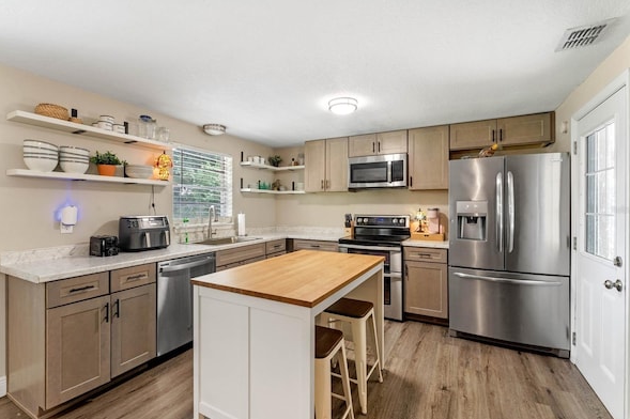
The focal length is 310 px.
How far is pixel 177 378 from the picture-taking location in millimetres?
2375

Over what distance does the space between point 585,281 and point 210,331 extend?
290 centimetres

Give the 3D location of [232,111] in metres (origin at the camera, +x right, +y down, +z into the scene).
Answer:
(-0.87, -1.03, 3.21)

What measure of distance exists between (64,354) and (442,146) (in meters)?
4.04

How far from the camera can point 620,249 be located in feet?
6.43

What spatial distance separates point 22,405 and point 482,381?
3.27 meters

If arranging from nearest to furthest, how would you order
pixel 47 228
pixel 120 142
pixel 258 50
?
pixel 258 50, pixel 47 228, pixel 120 142

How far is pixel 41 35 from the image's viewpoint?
1.78m

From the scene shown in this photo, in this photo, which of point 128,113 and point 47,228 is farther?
point 128,113

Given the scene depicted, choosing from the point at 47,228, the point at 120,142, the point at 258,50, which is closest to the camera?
the point at 258,50

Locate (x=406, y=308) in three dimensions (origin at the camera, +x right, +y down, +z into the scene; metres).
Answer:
(1.07, 1.16, 3.63)

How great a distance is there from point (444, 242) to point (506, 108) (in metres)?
1.58

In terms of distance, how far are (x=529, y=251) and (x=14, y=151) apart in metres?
4.37

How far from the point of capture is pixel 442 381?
95.1 inches

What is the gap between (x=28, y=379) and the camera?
1954 millimetres

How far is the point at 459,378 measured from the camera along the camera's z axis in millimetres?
2446

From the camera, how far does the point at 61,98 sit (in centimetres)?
244

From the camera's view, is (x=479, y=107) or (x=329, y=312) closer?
(x=329, y=312)

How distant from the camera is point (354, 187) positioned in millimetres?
4265

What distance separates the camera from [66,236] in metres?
2.47

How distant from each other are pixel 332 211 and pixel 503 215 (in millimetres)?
2381

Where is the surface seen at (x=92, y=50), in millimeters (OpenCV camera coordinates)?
(-1448, -1031, 1950)

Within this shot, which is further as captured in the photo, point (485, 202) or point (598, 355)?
point (485, 202)
